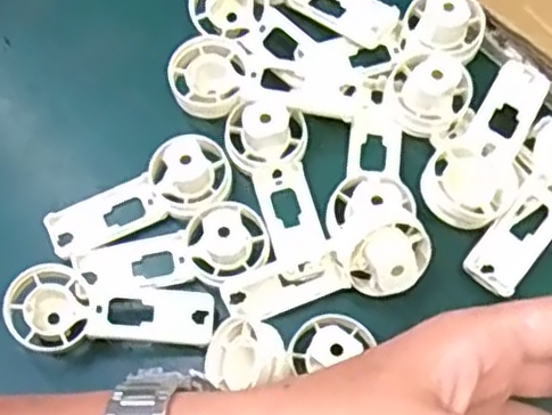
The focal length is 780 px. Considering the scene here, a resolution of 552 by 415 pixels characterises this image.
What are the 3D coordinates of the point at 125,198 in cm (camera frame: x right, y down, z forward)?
(-7.6, -0.4, 38.7)

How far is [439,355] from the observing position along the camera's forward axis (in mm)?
259

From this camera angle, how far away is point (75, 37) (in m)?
0.431

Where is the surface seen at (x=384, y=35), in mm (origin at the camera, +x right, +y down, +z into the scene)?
(53, -86, 416)

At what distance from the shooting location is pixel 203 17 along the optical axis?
41.1 centimetres

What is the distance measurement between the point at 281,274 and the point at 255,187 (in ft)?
0.159

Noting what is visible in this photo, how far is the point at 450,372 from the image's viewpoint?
260 millimetres

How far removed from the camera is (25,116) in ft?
1.385

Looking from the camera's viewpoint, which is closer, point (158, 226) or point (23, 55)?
point (158, 226)

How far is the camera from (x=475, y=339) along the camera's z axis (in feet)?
0.875

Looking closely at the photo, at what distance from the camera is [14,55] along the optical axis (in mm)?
429

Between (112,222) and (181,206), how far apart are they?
0.038 meters

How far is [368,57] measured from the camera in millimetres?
419

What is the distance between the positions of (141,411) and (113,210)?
0.150 metres

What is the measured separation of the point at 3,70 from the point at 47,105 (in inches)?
1.24

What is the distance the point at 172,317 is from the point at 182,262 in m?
0.033

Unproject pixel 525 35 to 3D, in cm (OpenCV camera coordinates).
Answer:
(12.2, -8.4, 41.6)

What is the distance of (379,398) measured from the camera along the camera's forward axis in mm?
247

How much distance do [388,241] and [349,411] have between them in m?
0.113
